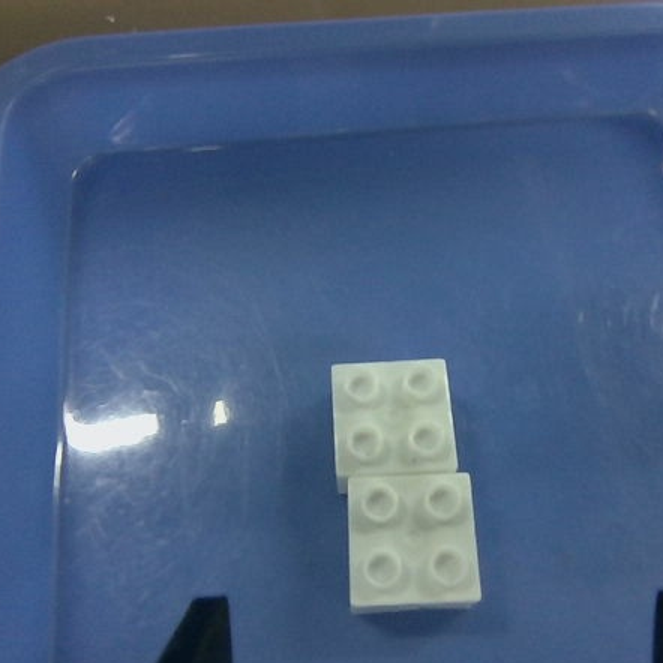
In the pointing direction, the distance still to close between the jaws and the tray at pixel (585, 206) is 9 centimetres.
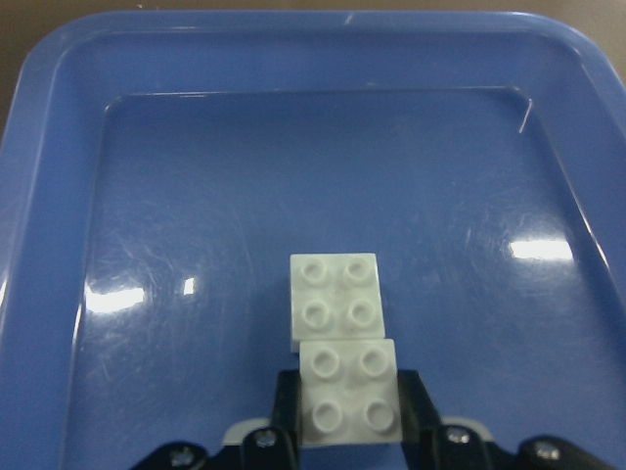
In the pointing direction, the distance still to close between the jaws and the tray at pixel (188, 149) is 6 centimetres.
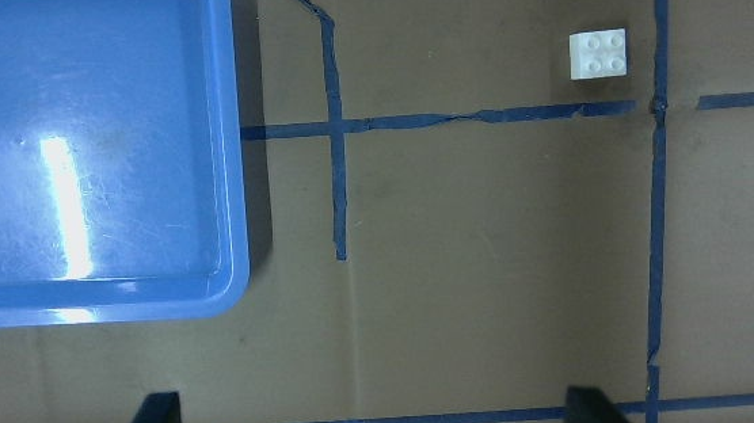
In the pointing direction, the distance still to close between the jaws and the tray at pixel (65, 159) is 31 centimetres.
